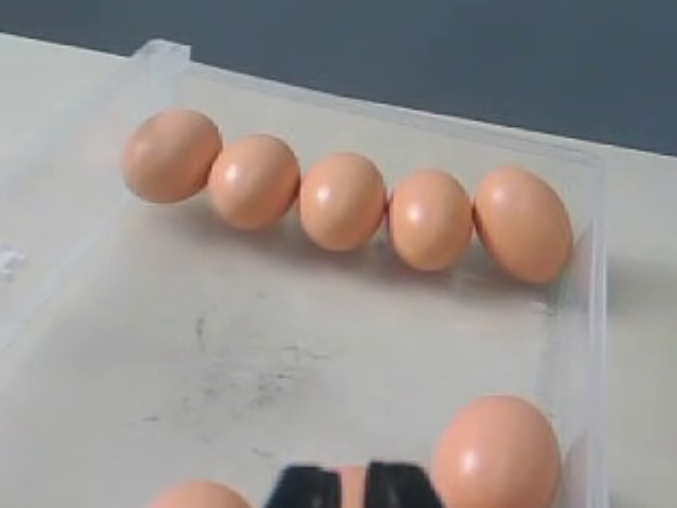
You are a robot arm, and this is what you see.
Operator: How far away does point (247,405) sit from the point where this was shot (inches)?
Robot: Roughly 16.4 inches.
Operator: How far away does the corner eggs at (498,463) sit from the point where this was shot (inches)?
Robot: Roughly 13.2 inches.
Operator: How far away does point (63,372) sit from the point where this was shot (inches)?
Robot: Roughly 16.7 inches.
